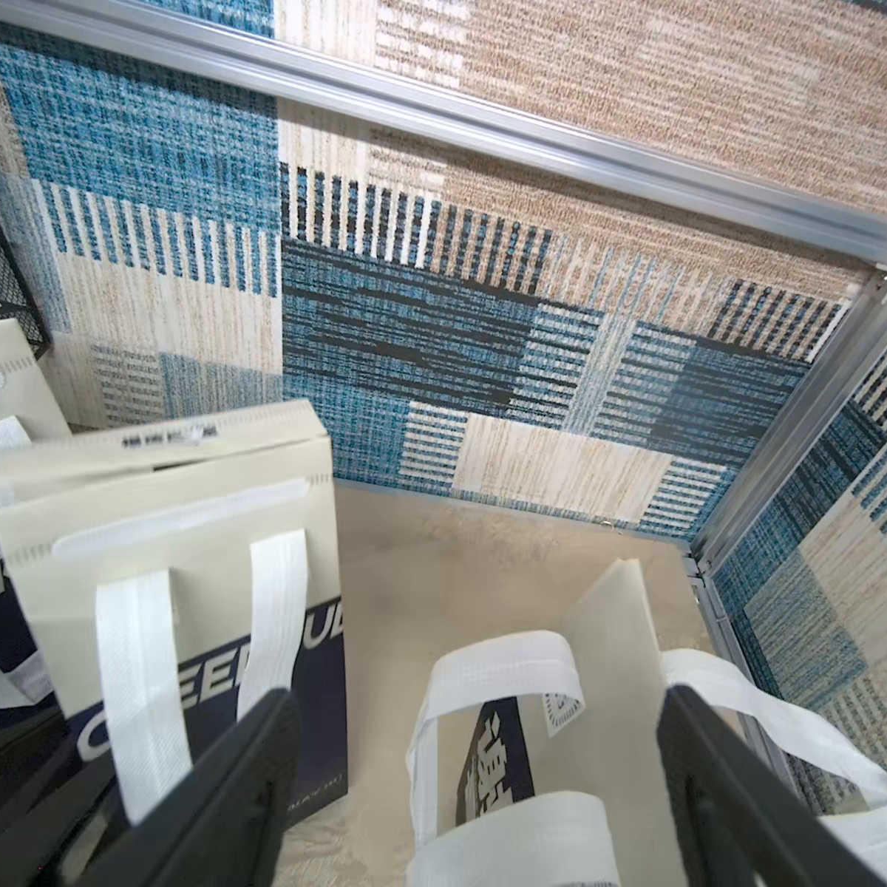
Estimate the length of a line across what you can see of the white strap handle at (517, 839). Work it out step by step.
Real span ≈ 6.5 cm
Opposite edges: (435, 839), (610, 839)
Apparent span = 610 - 435 = 175 px
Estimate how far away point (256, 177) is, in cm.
43.6
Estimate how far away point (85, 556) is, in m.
0.18
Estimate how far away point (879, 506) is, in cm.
46.0
